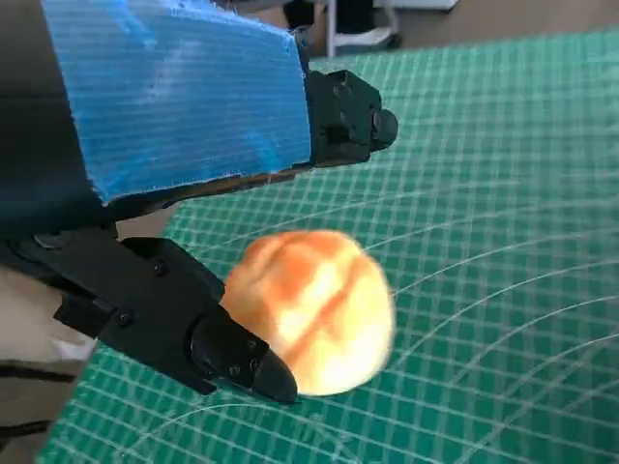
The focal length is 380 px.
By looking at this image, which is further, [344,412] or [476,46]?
[476,46]

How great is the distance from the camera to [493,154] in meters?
0.214

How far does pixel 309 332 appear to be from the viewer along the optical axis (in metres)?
0.144

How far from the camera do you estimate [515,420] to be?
0.470ft

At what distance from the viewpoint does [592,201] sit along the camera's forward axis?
18.1cm

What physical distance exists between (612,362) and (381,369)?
0.088m

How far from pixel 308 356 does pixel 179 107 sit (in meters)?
0.107

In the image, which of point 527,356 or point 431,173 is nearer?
point 527,356

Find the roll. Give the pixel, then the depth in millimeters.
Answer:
[314,311], 147 millimeters

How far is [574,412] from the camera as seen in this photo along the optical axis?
0.456ft

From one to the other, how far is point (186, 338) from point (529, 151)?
20.5cm

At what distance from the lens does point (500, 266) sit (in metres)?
0.178

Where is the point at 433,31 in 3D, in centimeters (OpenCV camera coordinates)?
(43.4, -70.3, 130.1)

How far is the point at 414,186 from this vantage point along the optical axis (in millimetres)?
220

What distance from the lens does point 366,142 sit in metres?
0.118

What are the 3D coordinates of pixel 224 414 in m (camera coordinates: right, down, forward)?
(-0.040, 0.086, 0.180)

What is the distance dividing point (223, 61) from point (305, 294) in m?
0.100

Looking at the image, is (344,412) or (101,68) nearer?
(101,68)
